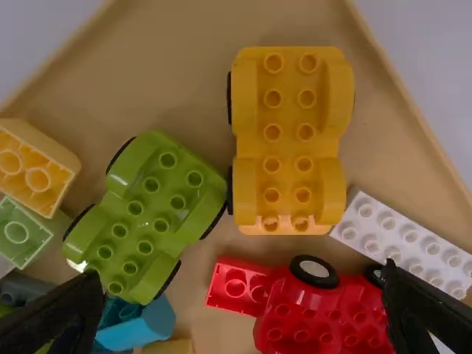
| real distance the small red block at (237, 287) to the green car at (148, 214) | 71 mm |
